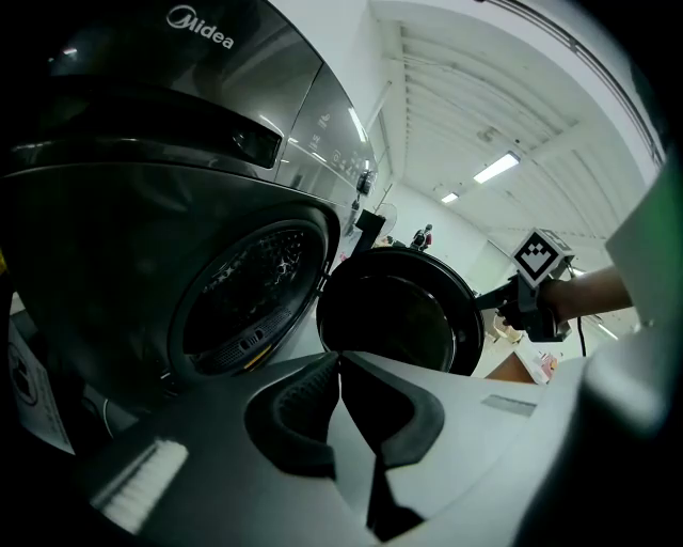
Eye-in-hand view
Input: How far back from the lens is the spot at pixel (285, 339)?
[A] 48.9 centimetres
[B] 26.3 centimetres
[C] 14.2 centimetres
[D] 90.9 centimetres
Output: [A]
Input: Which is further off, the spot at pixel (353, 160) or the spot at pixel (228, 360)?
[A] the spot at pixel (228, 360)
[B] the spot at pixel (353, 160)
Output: [A]
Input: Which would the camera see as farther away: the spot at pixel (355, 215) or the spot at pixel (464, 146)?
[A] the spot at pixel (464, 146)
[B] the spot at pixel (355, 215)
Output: [A]
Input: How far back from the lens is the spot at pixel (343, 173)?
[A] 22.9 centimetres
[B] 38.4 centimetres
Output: [A]
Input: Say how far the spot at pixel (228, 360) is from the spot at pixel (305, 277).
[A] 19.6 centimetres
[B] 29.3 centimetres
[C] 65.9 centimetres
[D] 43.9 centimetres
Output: [B]
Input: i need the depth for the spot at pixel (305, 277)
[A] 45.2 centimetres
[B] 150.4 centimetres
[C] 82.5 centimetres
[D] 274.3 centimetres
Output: [A]
